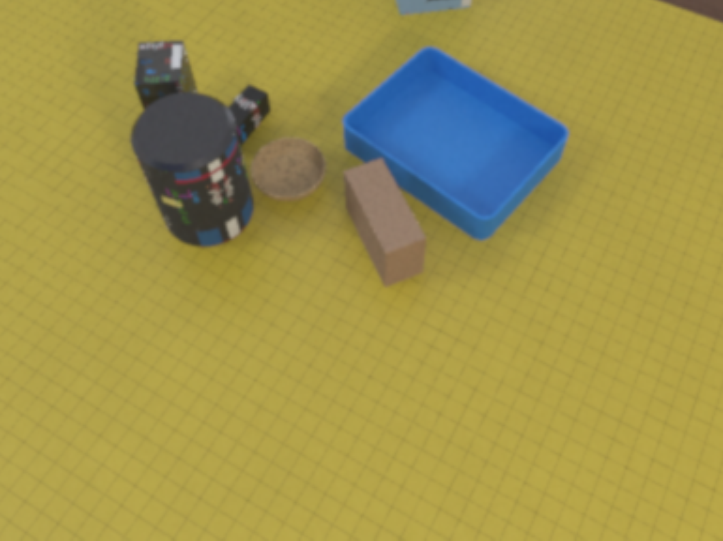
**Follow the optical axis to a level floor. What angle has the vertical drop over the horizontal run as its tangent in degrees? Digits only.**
61

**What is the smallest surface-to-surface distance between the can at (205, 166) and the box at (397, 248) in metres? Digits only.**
0.076

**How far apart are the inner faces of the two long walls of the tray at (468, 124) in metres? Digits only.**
0.119

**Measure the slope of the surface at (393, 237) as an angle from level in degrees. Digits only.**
1

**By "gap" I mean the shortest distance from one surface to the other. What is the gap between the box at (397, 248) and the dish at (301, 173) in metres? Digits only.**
0.026

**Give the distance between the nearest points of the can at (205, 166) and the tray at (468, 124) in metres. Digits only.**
0.093

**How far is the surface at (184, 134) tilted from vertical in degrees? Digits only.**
90

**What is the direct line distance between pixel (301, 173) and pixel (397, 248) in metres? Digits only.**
0.139

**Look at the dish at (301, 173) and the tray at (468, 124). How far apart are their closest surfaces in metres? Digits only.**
0.026

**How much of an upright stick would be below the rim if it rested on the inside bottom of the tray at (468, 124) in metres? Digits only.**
0.029

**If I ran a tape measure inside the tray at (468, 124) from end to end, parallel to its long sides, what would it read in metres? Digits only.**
0.153

